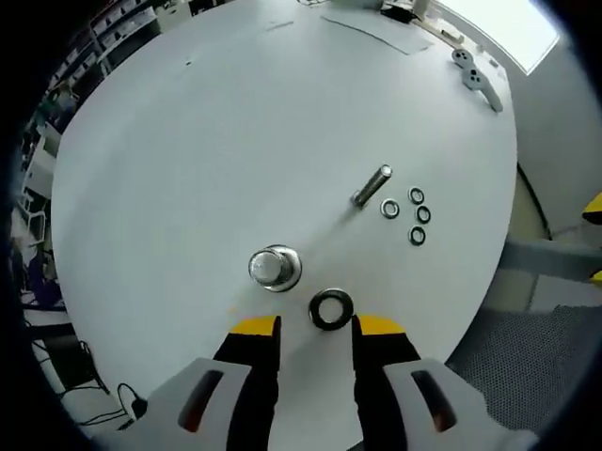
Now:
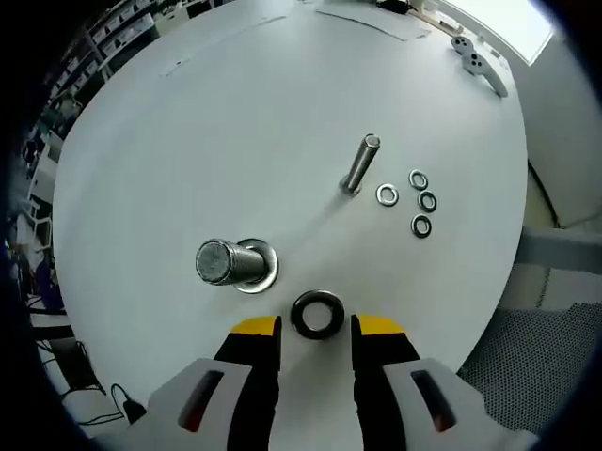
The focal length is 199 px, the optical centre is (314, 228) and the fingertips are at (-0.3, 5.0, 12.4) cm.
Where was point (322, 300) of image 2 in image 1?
[336, 296]
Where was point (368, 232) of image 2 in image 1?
[373, 240]
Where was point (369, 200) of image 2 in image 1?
[374, 212]
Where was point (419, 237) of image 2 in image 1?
[415, 245]
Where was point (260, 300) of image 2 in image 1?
[283, 297]
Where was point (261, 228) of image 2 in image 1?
[278, 234]
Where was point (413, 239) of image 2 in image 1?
[410, 246]
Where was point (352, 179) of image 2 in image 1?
[363, 196]
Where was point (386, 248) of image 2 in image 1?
[387, 254]
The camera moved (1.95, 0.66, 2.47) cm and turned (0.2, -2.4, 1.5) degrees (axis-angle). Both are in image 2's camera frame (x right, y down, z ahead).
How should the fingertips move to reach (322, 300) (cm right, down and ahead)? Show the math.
In image 1: (336, 296)
Lens distortion: small
With the camera's turn undone = (336, 296) rotated by (-0.2, 2.4, -1.5) degrees = (346, 296)
Shift in x = 346 − 322 = 24 px
Pixels from centre = 346 − 314 = 32 px
Depth = (focal length × move right − pixels from centre × move ahead) / shift = (199 × 1.95 − 32 × 2.47) / 24 = (388.05 − 79.04) / 24 = 309.01 / 24 = 12.9 cm
Right of the camera ≈ 0.5 cm
Down from the camera ≈ 4.9 cm
From the fingertips = (right, down, depth) − fingertips = (0.5, 4.9, 12.9) − (-0.3, 5.0, 12.4) = (0.8, -0.1, 0.5) cm
Between the fingers? yes
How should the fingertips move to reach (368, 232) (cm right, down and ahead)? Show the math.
In image 1: (373, 240)
Lens distortion: small
With the camera's turn undone = (373, 240) rotated by (-0.2, 2.4, -1.5) degrees = (383, 239)
Shift in x = 383 − 368 = 15 px
Pixels from centre = 383 − 314 = 69 px
Depth = (focal length × move right − pixels from centre × move ahead) / shift = (199 × 1.95 − 69 × 2.47) / 15 = (388.05 − 170.43) / 15 = 217.62 / 15 = 14.5 cm
Right of the camera = (x − centre x) × depth / focal length = (368 − 314) × 14.5 / 199 = 3.9 cm
Down from the camera = (y − centre y) × depth / focal length = (232 − 228) × 14.5 / 199 = 0.3 cm
From the fingertips = (right, down, depth) − fingertips = (3.9, 0.3, 14.5) − (-0.3, 5.0, 12.4) = (4.2, -4.7, 2.1) cm
Between the fingers? no
